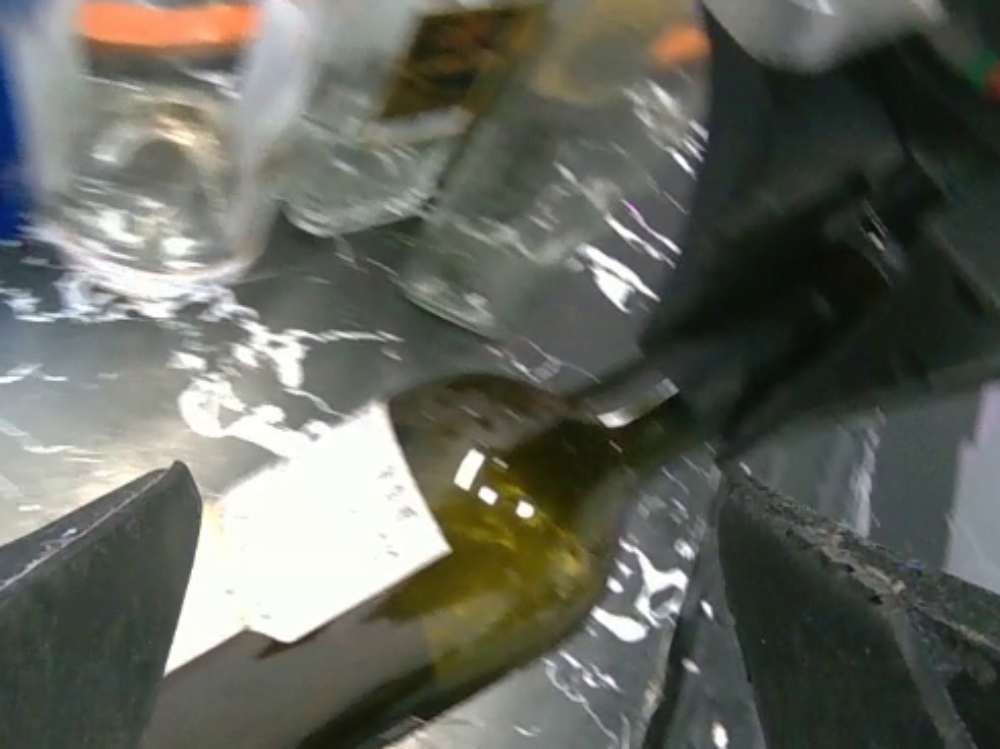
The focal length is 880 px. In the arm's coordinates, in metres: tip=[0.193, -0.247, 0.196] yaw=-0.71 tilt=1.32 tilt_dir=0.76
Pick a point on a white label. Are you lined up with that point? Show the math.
White label: pixel (320, 534)
Going straight down, the gripper lands at: (381, 553)
Offset right in the picture ≈ -0.012 m
Offset up in the picture ≈ 0.005 m
Picture right, in the arm's axes = (cos(yaw), sin(yaw)) = (cos(-0.71), sin(-0.71)) = (0.758, -0.652)
Picture up, in the arm's axes = (-sin(yaw), cos(yaw)) = (0.652, 0.758)
Move = offset right * picture right + offset up * picture up = -0.012 * (0.758, -0.652) + 0.005 * (0.652, 0.758) = (-0.006, 0.012) m
Target = tip + move = (0.193, -0.247) + (-0.006, 0.012) = (0.187, -0.235) m
Distance to move = sqrt((-0.006)^2 + 0.012^2) = 0.013 m
Lined up (within 0.02 m)? 0.013 < 0.02, so yes
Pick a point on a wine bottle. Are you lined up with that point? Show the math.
Wine bottle: pixel (406, 554)
Going straight down, the gripper lands at: (381, 553)
Offset right in the picture ≈ 0.005 m
Offset up in the picture ≈ 0.000 m
Picture right, in the arm's axes = (cos(yaw), sin(yaw)) = (cos(-0.71), sin(-0.71)) = (0.758, -0.652)
Picture up, in the arm's axes = (-sin(yaw), cos(yaw)) = (0.652, 0.758)
Move = offset right * picture right + offset up * picture up = 0.005 * (0.758, -0.652) + 0.000 * (0.652, 0.758) = (0.004, -0.003) m
Target = tip + move = (0.193, -0.247) + (0.004, -0.003) = (0.197, -0.250) m
Distance to move = sqrt(0.004^2 + (-0.003)^2) = 0.005 m
Lined up (within 0.02 m)? 0.005 < 0.02, so yes
